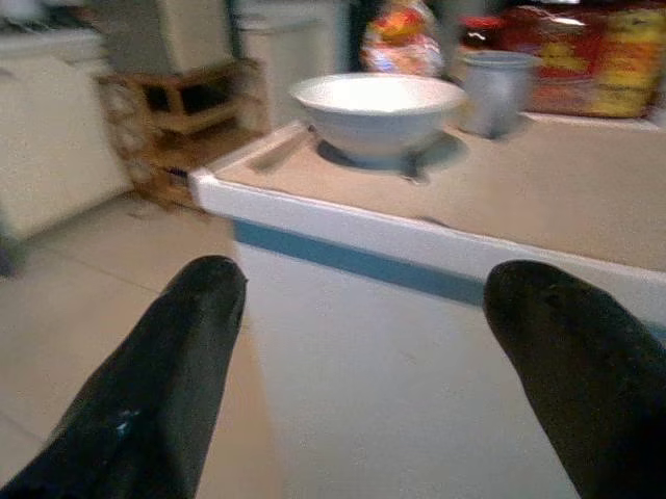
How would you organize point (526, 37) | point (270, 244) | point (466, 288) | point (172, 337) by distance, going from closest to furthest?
point (172, 337), point (466, 288), point (270, 244), point (526, 37)

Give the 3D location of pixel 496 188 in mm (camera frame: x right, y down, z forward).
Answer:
(135, -47, 349)

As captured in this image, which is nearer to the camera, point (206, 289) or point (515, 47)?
point (206, 289)

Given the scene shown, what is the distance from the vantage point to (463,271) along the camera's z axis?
275mm

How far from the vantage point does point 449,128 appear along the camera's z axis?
484 millimetres

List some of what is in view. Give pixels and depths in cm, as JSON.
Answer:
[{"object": "grey cup", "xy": [498, 90], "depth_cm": 42.6}]

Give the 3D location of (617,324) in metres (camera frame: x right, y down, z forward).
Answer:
(0.047, 0.013, 0.069)

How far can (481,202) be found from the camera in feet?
1.079

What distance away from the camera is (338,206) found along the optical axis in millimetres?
322

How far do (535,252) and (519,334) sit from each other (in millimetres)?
195

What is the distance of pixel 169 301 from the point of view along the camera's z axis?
77 millimetres

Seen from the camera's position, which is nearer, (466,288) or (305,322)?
(466,288)

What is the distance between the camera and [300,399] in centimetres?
47.8

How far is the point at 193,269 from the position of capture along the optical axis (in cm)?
9.1

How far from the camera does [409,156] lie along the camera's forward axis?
1.321ft

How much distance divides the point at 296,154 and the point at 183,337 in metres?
0.375

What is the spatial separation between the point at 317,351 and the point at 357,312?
84mm

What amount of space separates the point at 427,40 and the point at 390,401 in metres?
0.471
